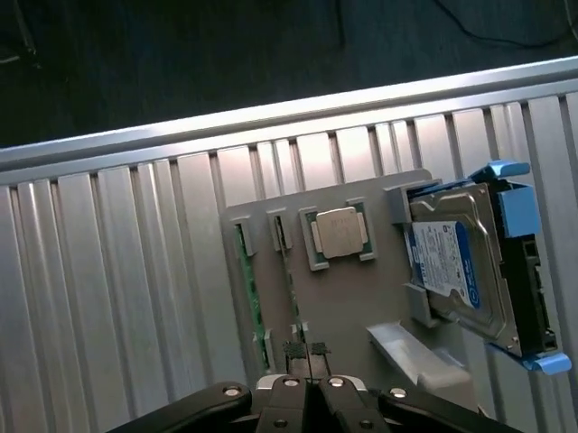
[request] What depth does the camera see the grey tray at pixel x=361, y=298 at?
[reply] Around 0.344 m
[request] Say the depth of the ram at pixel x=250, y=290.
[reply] Around 0.322 m
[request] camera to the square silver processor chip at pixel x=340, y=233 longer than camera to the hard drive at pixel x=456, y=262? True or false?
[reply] True
